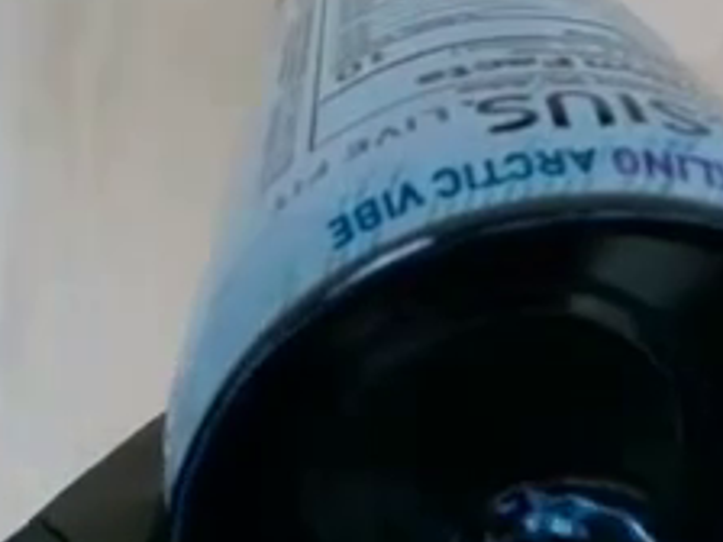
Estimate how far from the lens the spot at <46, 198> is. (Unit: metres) 0.257
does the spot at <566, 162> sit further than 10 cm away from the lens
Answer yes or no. No
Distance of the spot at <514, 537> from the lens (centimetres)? 7.1
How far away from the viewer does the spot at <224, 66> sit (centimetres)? 24.8
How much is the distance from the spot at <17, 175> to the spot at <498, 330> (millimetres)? 211
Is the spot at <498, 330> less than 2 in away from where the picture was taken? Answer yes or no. No
